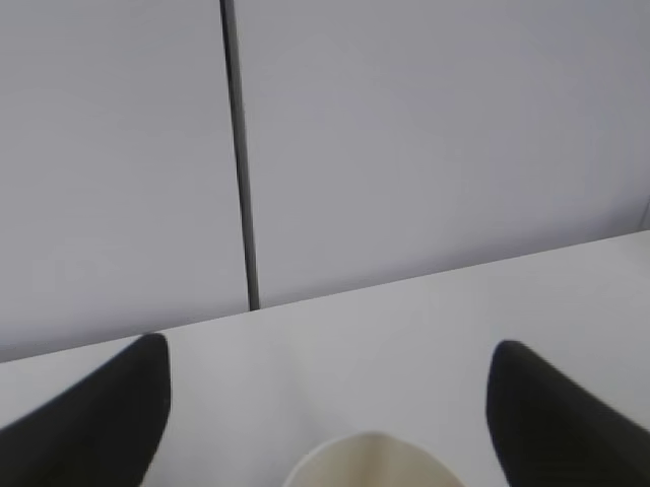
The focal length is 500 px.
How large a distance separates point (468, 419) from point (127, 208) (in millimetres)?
245

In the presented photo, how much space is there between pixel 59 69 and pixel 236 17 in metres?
0.097

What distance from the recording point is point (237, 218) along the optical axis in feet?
1.117

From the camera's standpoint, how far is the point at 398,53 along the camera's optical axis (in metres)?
0.320

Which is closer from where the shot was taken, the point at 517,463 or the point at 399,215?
the point at 517,463

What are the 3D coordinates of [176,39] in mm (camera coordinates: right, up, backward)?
(-81, 103, -275)

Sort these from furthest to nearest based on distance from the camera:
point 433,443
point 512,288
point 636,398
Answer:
point 512,288
point 636,398
point 433,443

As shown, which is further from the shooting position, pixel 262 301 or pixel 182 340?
pixel 262 301

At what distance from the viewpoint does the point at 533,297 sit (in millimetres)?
393

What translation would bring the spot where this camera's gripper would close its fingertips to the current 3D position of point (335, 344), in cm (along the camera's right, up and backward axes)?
(0.5, -5.0, -22.8)

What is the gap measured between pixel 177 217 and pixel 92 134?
7.1cm

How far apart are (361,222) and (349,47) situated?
0.425 feet

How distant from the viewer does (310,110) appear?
318mm

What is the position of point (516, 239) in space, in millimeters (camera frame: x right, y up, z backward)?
(172, -12, -452)

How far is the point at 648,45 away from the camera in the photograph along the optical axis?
0.387 m

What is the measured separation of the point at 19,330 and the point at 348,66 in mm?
282

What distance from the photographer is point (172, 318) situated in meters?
0.370

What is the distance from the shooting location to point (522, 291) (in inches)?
15.69

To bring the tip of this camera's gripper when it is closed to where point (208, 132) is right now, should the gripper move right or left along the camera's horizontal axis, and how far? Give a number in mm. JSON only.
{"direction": "left", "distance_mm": 73}

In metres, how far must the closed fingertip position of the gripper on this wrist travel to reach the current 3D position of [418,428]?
0.199

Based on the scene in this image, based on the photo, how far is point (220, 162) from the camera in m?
0.317

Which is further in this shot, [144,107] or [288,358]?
[288,358]

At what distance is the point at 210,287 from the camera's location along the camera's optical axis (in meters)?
0.364

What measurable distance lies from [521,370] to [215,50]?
24.5cm

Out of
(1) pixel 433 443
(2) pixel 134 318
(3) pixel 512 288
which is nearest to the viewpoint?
(1) pixel 433 443

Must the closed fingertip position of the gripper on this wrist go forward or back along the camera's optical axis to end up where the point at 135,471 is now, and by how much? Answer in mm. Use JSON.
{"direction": "back", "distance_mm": 19}

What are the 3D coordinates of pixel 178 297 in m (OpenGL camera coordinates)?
(-0.106, -0.051, -0.362)
